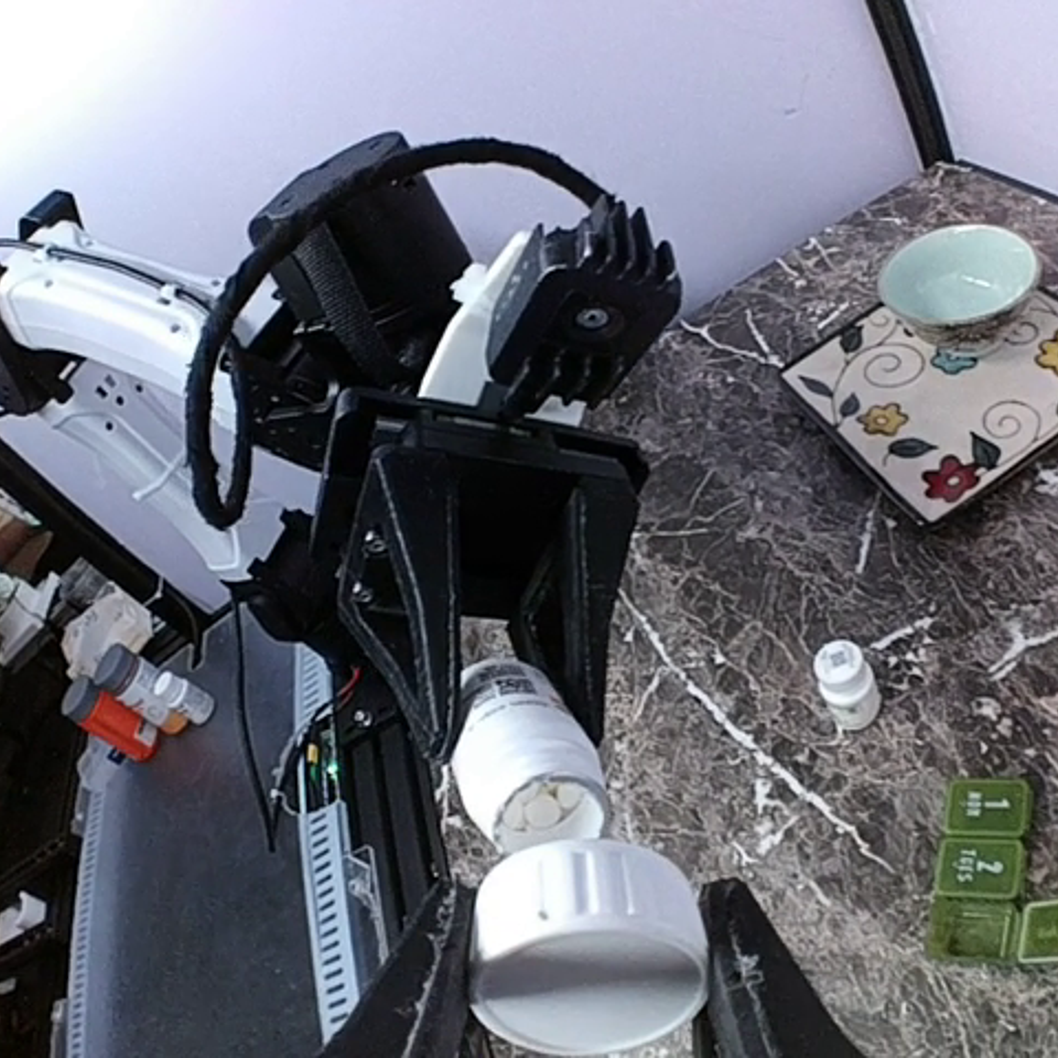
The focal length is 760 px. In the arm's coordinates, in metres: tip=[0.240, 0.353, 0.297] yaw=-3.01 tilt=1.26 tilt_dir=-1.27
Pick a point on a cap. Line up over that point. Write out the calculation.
Cap: at (589, 926)
Spot straight below the gripper: (588, 914)
Gap right in the image ≈ 0.011 m
Gap up in the image ≈ -0.008 m
Image right, in the arm's axes = (cos(yaw), sin(yaw)) = (cos(-3.01), sin(-3.01)) = (-0.991, -0.131)
Image up, in the arm's axes = (-sin(yaw), cos(yaw)) = (0.131, -0.991)
Move = gap right · image right + gap up · image up = 0.011 · (-0.991, -0.131) + (-0.008) · (0.131, -0.991) = (-0.012, 0.006) m
Goal = tip + move = (0.240, 0.353) + (-0.012, 0.006) = (0.228, 0.359) m
Distance to move = √((-0.012)² + 0.006²) = 0.013 m
Already lined up (within 0.02 m)? 0.013 < 0.02, so yes
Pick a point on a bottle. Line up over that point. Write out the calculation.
Bottle: at (849, 688)
Spot straight below the gripper: (588, 914)
Gap right in the image ≈ 0.021 m
Gap up in the image ≈ 0.165 m
Image right, in the arm's axes = (cos(yaw), sin(yaw)) = (cos(-3.01), sin(-3.01)) = (-0.991, -0.131)
Image up, in the arm's axes = (-sin(yaw), cos(yaw)) = (0.131, -0.991)
Move = gap right · image right + gap up · image up = 0.021 · (-0.991, -0.131) + 0.165 · (0.131, -0.991) = (0.001, -0.166) m
Goal = tip + move = (0.240, 0.353) + (0.001, -0.166) = (0.241, 0.187) m
Distance to move = √(0.001² + (-0.166)²) = 0.166 m
Already lined up (within 0.02 m)? 0.166 ≥ 0.02, so no
